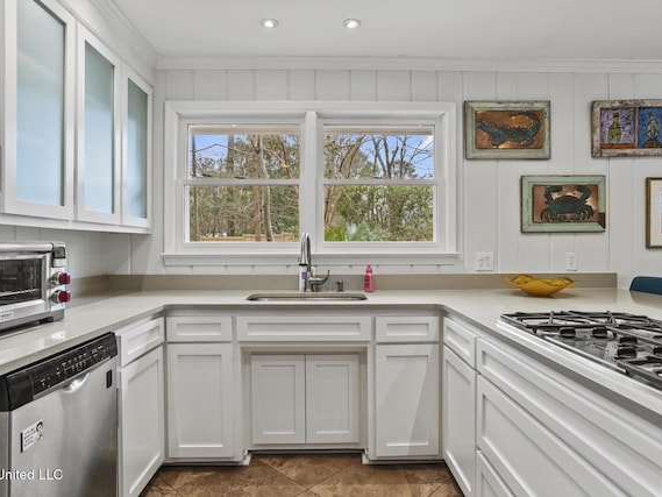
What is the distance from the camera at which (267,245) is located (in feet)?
9.32

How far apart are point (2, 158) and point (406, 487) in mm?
2073

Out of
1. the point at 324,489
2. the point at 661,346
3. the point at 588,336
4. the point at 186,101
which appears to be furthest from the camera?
the point at 186,101

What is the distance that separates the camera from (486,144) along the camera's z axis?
2.76m

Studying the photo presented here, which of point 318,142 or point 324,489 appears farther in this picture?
point 318,142

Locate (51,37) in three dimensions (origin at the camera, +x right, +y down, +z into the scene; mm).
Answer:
(-1047, -790, 1693)

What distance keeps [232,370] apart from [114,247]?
3.76ft

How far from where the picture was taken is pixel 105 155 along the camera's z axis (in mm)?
2119

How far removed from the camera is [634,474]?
32.8 inches

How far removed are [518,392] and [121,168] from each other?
80.9 inches

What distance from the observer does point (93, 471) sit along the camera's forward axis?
4.89 feet

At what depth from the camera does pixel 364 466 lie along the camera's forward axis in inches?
88.8

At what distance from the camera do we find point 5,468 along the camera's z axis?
1098 mm

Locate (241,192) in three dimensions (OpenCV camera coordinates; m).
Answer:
(-0.57, -0.36, 2.87)

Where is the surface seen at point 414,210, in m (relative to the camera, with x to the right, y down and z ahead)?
(0.54, -0.25, 2.88)

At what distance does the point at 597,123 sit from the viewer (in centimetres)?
274

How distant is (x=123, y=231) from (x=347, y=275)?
4.18 feet

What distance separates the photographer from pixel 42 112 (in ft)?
5.35

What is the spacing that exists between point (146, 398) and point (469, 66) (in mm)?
2542

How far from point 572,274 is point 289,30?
218 cm

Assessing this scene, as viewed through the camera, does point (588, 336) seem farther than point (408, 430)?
No

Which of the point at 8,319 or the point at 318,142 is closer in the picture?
the point at 8,319

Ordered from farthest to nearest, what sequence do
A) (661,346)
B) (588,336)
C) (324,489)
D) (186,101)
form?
1. (186,101)
2. (324,489)
3. (588,336)
4. (661,346)
